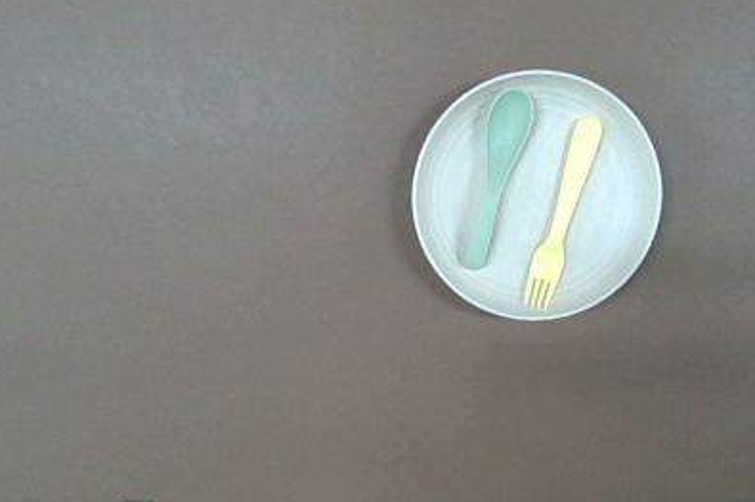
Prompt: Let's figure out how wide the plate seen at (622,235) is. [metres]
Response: about 0.201 m

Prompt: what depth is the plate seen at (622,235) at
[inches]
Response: about 23.9 in

